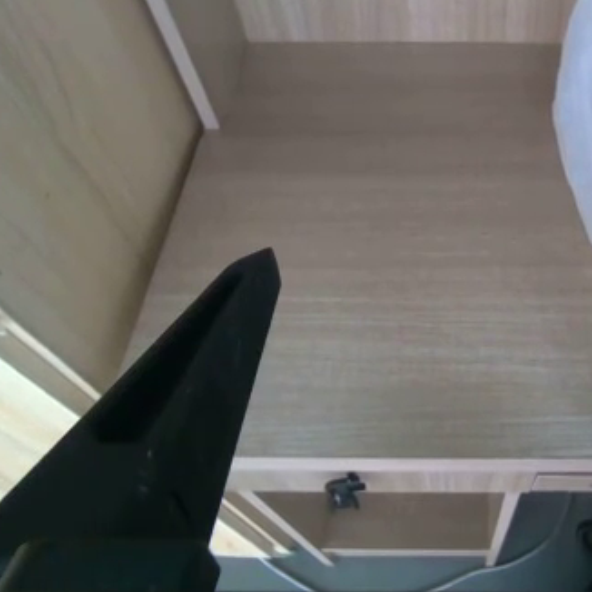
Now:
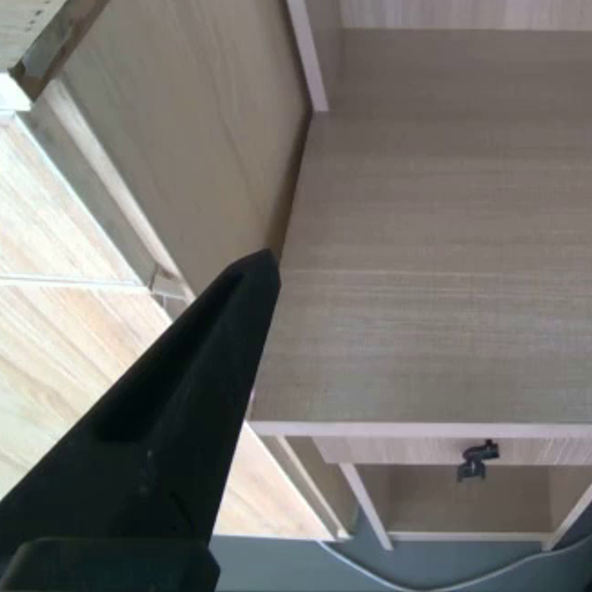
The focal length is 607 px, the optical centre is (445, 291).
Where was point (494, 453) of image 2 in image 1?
[359, 484]
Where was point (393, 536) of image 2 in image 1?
[330, 553]
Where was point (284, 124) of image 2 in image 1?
[161, 145]
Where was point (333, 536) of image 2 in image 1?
[267, 553]
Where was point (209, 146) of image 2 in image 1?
[42, 174]
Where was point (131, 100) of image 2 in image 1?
out of view
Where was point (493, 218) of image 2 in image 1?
[372, 240]
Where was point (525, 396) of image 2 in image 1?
[379, 428]
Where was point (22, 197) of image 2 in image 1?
out of view
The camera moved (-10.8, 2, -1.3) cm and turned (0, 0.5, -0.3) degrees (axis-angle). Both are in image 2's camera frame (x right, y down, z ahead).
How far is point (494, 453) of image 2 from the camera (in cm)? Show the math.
Same point in image 1: (359, 484)
Lens distortion: small
Without the rotation = (359, 484) rotated by (0, -0.5, 0.3) degrees = (353, 484)
Disparity in x = 353 − 494 = -141 px
Pixels from centre = 353 − 445 = -92 px
Depth = (focal length × move right − pixels from centre × move ahead) / disparity = (607 × (-10.8) − (-92) × (-1.3)) / (-141) = (-6555.6 − 119.6) / (-141) = -6675.2 / (-141) = 47.3 cm
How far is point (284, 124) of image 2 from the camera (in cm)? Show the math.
Same point in image 1: (161, 145)
Lens distortion: small
Without the rotation = (161, 145) rotated by (0, -0.5, 0.3) degrees = (155, 143)
Disparity in x = 155 − 284 = -129 px
Pixels from centre = 155 − 445 = -290 px
Depth = (focal length × move right − pixels from centre × move ahead) / disparity = (607 × (-10.8) − (-290) × (-1.3)) / (-129) = (-6555.6 − 377) / (-129) = -6932.6 / (-129) = 53.7 cm
